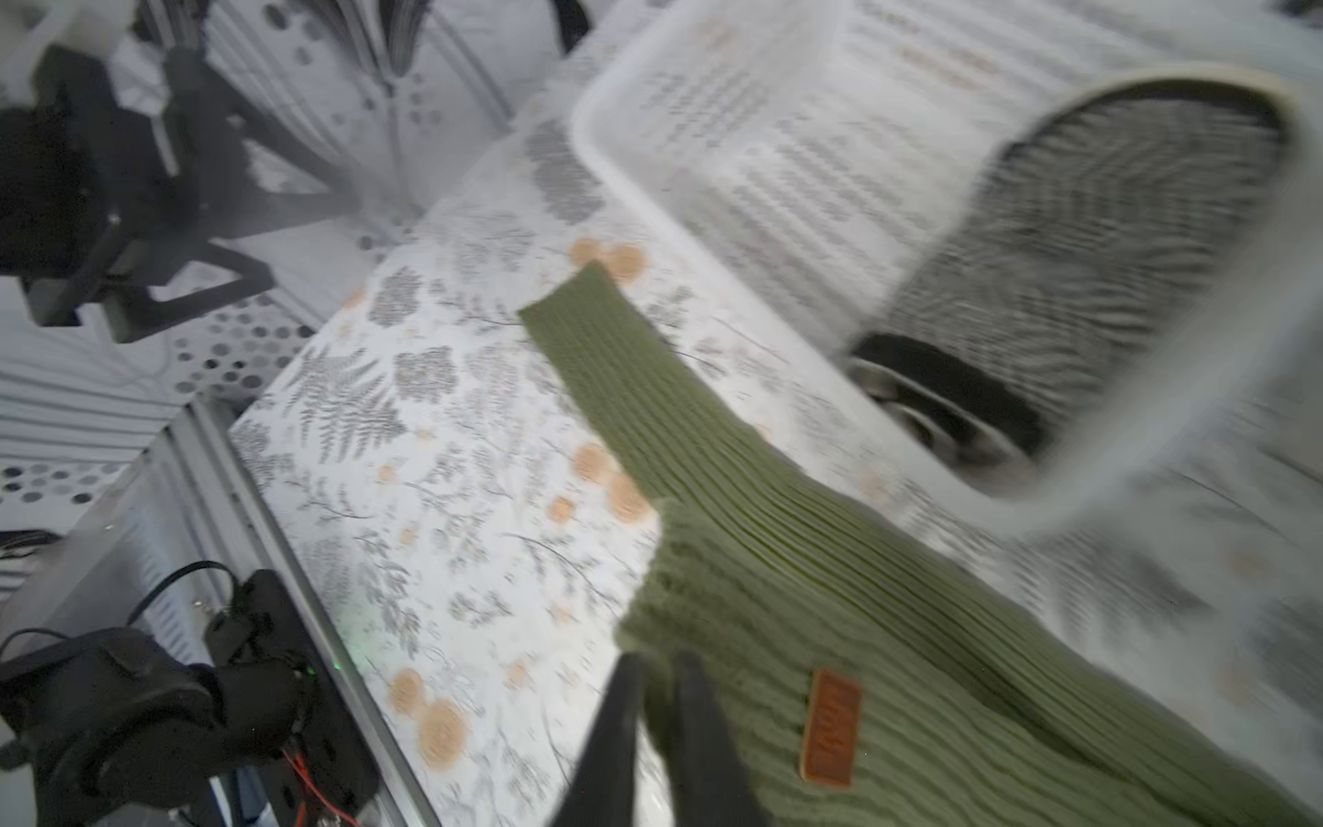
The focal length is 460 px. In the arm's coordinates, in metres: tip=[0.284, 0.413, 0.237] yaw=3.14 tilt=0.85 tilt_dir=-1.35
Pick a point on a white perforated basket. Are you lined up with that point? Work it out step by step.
White perforated basket: at (792, 130)
Going straight down, the gripper lands at: (657, 677)
Error right in the picture ~ 0.063 m
Error up in the picture ~ 0.353 m
Picture right, in the arm's axes = (cos(yaw), sin(yaw)) = (cos(3.14), sin(3.14)) = (-1.000, 0.002)
Picture up, in the arm's axes = (-sin(yaw), cos(yaw)) = (-0.002, -1.000)
Move = error right * picture right + error up * picture up = 0.063 * (-1.000, 0.002) + 0.353 * (-0.002, -1.000) = (-0.064, -0.353) m
Goal = tip + move = (0.284, 0.413) + (-0.064, -0.353) = (0.220, 0.060) m
Distance to move = sqrt((-0.064)**2 + (-0.353)**2) = 0.359 m
Lined up (within 0.02 m)? 0.359 >= 0.02, so no
